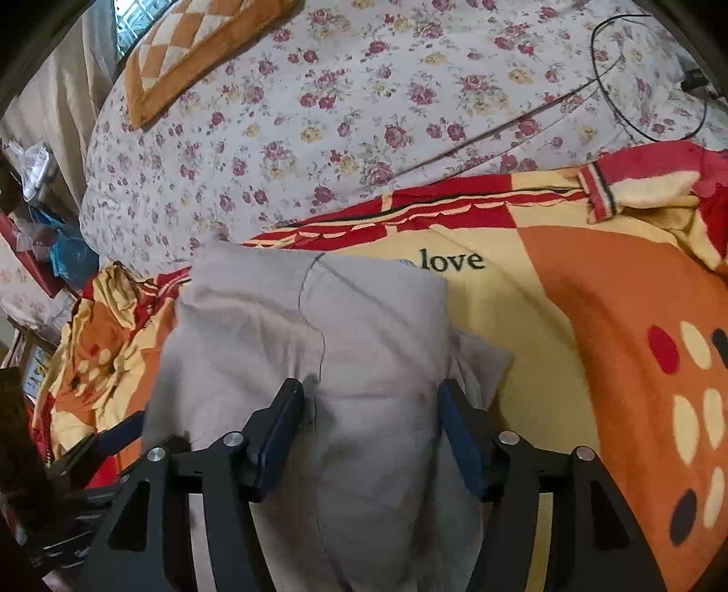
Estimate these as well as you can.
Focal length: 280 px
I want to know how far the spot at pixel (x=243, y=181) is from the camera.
328 millimetres
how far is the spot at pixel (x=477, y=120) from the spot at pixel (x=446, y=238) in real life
147 millimetres
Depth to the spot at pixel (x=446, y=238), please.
228 millimetres
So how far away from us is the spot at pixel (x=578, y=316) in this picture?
135 millimetres
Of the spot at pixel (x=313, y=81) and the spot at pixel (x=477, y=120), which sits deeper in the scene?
the spot at pixel (x=313, y=81)
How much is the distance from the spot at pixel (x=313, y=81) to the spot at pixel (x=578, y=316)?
379 millimetres
